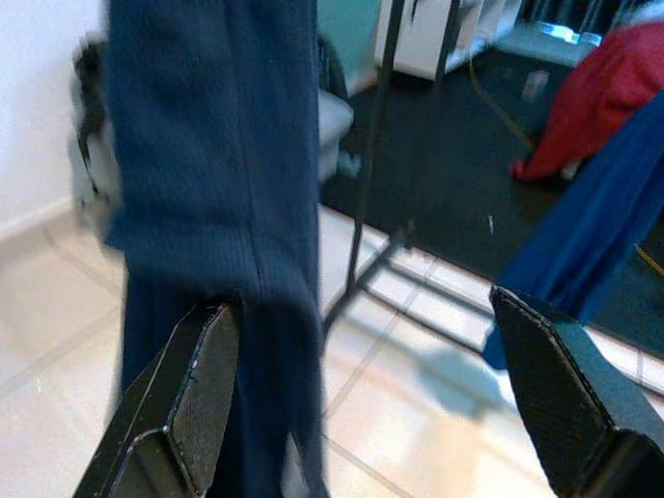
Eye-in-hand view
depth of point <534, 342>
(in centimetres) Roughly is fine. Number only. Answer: 9
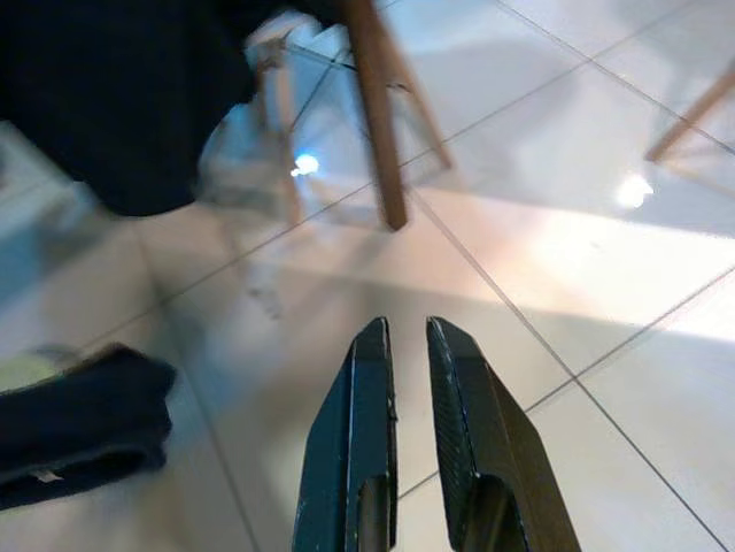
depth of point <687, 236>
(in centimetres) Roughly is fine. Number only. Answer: 82
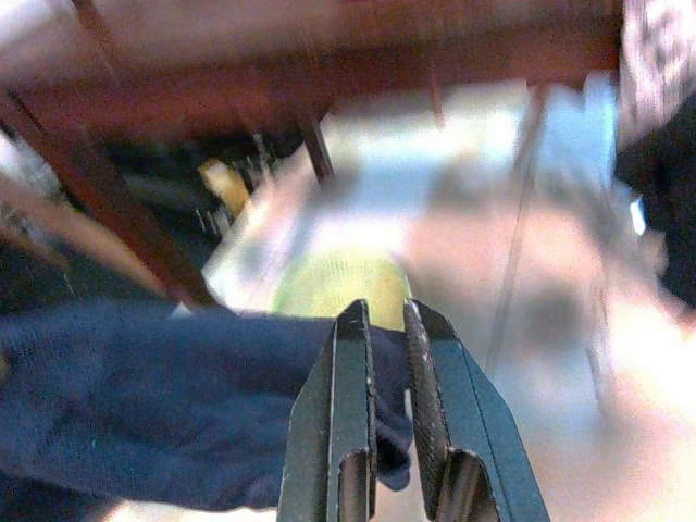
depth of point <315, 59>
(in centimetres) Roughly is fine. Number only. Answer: 30
